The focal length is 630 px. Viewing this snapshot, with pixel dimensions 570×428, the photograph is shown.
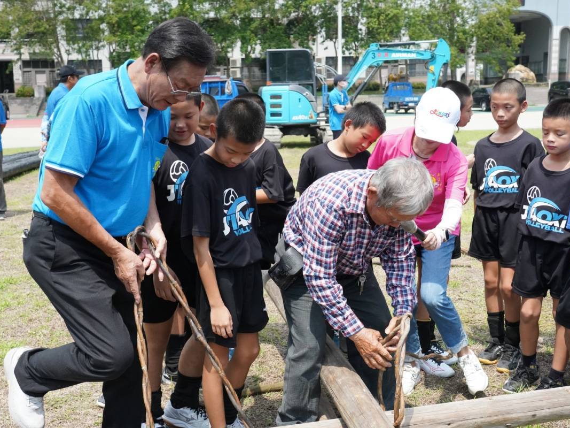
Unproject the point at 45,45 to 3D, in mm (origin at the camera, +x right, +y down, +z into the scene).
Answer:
(-13820, -9680, 35972)

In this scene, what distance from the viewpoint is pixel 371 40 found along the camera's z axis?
1482 inches

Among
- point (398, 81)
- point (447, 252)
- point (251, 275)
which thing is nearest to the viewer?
point (251, 275)

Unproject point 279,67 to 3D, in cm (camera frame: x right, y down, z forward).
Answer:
(-18, -437, 1881)

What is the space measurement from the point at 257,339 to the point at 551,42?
53.7m

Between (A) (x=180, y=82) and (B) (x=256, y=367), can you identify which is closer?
(A) (x=180, y=82)

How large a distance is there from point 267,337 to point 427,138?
6.62 ft

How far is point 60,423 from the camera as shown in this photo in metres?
3.42

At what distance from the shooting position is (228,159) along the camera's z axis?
2921mm

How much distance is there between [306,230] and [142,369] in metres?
0.94

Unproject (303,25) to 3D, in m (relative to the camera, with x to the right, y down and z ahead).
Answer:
(1.11, -11.24, 37.56)

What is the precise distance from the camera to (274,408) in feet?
12.0

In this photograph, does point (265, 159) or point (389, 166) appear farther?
point (265, 159)

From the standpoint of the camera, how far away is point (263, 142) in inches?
152

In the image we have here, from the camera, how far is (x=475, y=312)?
508 cm

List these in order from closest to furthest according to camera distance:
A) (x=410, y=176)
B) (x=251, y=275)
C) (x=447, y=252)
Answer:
(x=410, y=176)
(x=251, y=275)
(x=447, y=252)

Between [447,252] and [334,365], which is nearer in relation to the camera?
[334,365]

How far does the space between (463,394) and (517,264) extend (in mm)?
836

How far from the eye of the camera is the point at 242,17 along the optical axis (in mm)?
36274

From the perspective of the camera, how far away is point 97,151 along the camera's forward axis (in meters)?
2.51

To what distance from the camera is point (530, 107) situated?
34721 mm

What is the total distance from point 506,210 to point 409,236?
1.38 meters

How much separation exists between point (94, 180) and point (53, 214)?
23 cm
